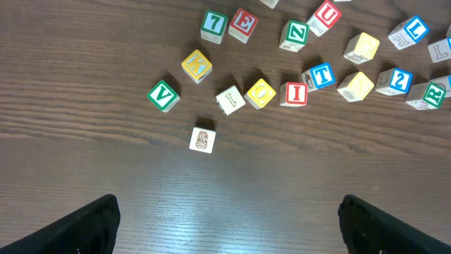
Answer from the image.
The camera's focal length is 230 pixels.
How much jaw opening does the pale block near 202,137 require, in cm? 3.1 cm
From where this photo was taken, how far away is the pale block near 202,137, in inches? 12.0 in
